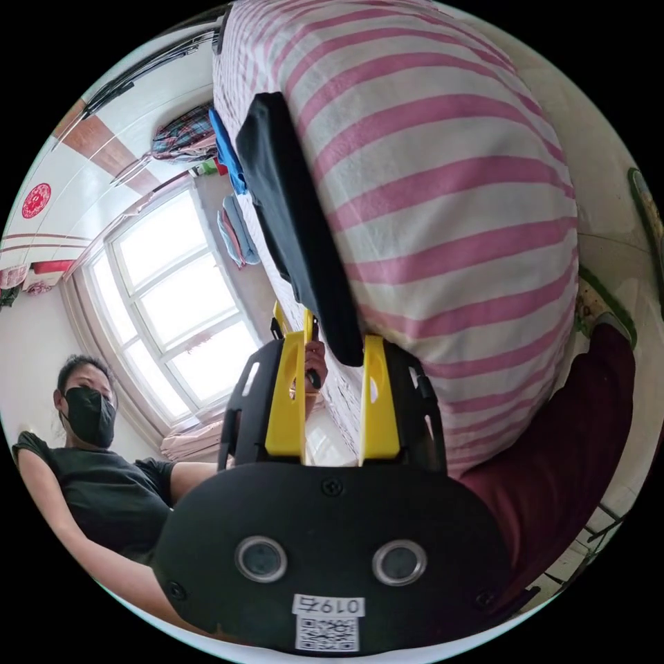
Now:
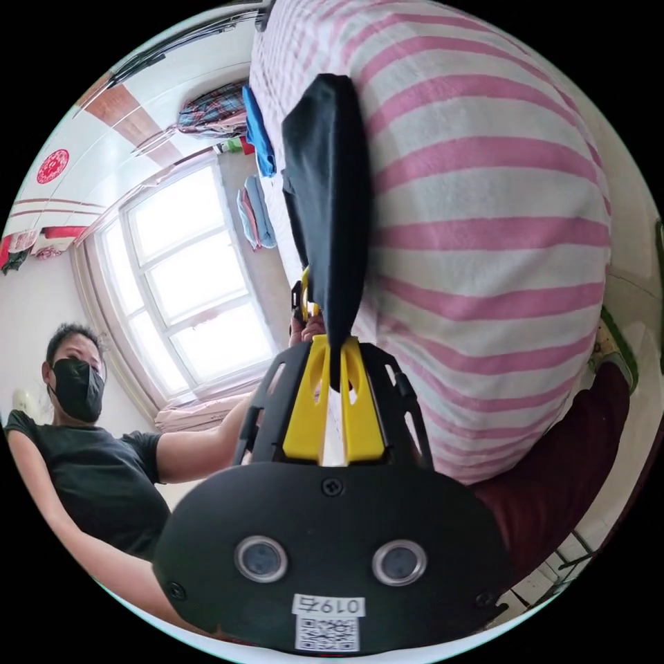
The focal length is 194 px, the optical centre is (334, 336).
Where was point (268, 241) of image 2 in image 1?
[251, 257]
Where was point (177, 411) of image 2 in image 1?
[181, 436]
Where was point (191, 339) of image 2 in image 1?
[187, 363]
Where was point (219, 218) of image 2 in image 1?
[202, 241]
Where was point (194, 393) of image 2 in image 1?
[196, 417]
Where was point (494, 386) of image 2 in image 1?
[453, 349]
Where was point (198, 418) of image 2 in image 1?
[203, 441]
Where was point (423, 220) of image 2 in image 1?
[344, 201]
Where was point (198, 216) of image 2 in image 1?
[181, 240]
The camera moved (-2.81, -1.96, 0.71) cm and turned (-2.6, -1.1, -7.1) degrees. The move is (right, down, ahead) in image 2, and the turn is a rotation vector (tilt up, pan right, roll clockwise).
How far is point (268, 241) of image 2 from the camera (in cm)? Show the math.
Match in image 1: (251, 257)
Lens distortion: too large to triangulate
Estimated depth ≈ 141.8 cm
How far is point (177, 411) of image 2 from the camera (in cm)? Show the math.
Match in image 1: (181, 436)
Lens distortion: too large to triangulate
Estimated depth ≈ 203.1 cm
